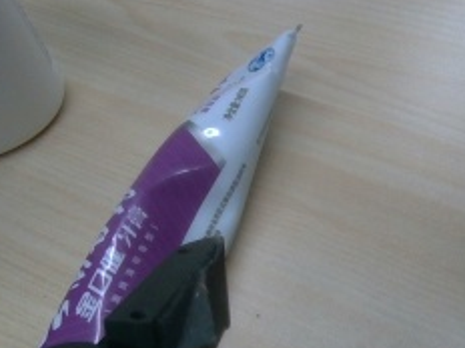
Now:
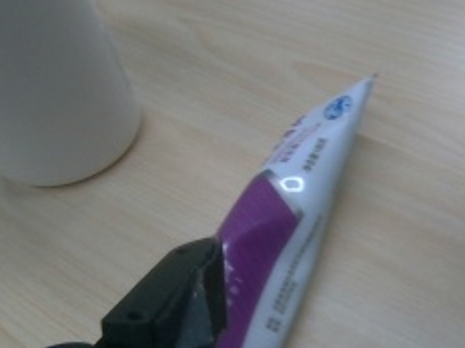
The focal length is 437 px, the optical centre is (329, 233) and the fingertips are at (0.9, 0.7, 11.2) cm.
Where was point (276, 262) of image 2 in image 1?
[197, 210]
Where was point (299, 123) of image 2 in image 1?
[225, 81]
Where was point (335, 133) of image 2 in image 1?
[258, 82]
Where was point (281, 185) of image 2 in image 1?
[202, 134]
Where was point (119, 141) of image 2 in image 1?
[41, 114]
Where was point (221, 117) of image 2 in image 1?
[150, 86]
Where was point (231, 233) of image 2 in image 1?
[147, 181]
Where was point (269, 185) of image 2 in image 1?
[189, 135]
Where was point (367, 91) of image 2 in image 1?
[291, 42]
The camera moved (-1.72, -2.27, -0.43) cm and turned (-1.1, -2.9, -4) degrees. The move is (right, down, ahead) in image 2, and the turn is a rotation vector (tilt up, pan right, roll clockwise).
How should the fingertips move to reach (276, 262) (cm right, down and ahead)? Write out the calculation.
In image 1: (197, 210)
Lens distortion: small
Corrected for the turn = (197, 210) rotated by (1.1, 2.9, 4) degrees = (223, 194)
Disparity in y = 194 − 262 = -68 px
Pixels from centre = 194 − 233 = -39 px
Depth = (focal length × move down − pixels from centre × move ahead) ÷ disparity = (437 × (-2.27) − (-39) × (-0.43)) ÷ (-68) = (-991.99 − 16.77) ÷ (-68) = -1008.76 ÷ (-68) = 14.8 cm
Right of the camera = (x − centre x) × depth ÷ focal length = (276 − 329) × 14.8 ÷ 437 = -1.8 cm
Down from the camera = (y − centre y) × depth ÷ focal length = (262 − 233) × 14.8 ÷ 437 = 1.0 cm
From the fingertips = (right, down, depth) − fingertips = (-1.8, 1.0, 14.8) − (0.9, 0.7, 11.2) = (-2.7, 0.3, 3.6) cm
Between the fingers? no
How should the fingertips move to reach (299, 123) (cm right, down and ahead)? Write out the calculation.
In image 1: (225, 81)
Lens distortion: small
Corrected for the turn = (225, 81) rotated by (1.1, 2.9, 4) degrees = (259, 67)
Disparity in y = 67 − 123 = -56 px
Pixels from centre = 67 − 233 = -166 px
Depth = (focal length × move down − pixels from centre × move ahead) ÷ disparity = (437 × (-2.27) − (-166) × (-0.43)) ÷ (-56) = (-991.99 − 71.38) ÷ (-56) = -1063.37 ÷ (-56) = 19.0 cm
Right of the camera = (x − centre x) × depth ÷ focal length = (299 − 329) × 19.0 ÷ 437 = -1.3 cm
Down from the camera = (y − centre y) × depth ÷ focal length = (123 − 233) × 19.0 ÷ 437 = -4.8 cm
From the fingertips = (right, down, depth) − fingertips = (-1.3, -4.8, 19.0) − (0.9, 0.7, 11.2) = (-2.2, -5.5, 7.8) cm
Between the fingers? no
